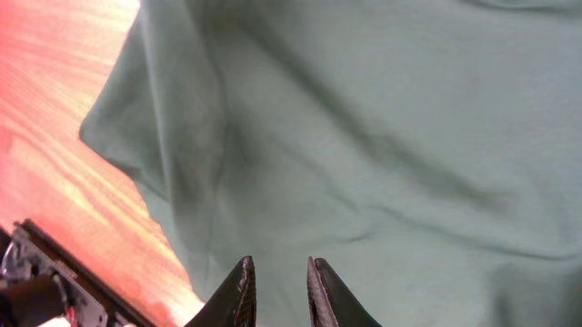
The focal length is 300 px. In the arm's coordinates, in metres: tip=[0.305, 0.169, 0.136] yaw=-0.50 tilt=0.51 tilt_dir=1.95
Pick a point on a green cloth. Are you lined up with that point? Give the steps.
Green cloth: pixel (346, 131)
Going straight down, the gripper lands at: (364, 189)
Gap right in the image: about -0.016 m
Gap up in the image: about 0.045 m
Image right, in the arm's axes = (cos(yaw), sin(yaw)) = (cos(-0.50), sin(-0.50)) = (0.878, -0.479)
Image up, in the arm's axes = (-sin(yaw), cos(yaw)) = (0.479, 0.878)
Move = gap right * image right + gap up * image up = -0.016 * (0.878, -0.479) + 0.045 * (0.479, 0.878) = (0.008, 0.047) m
Goal = tip + move = (0.305, 0.169) + (0.008, 0.047) = (0.313, 0.216) m
Length of the move = sqrt(0.008^2 + 0.047^2) = 0.048 m
Lined up (within 0.02 m)? 0.048 >= 0.02, so no
